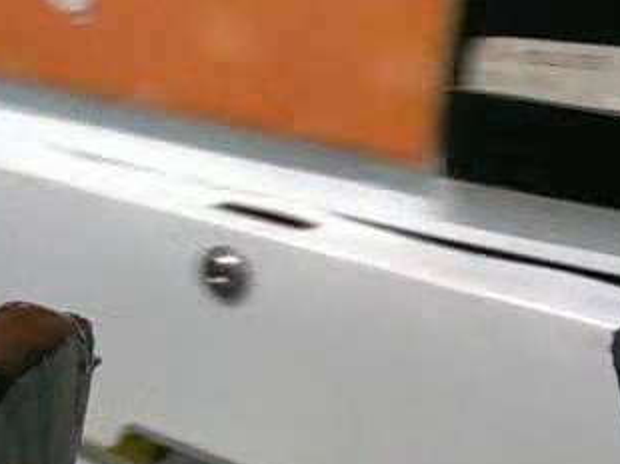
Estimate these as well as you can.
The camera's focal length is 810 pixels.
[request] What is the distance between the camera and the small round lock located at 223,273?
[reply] 31.2cm
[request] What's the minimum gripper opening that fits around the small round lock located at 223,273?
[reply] 2.2cm
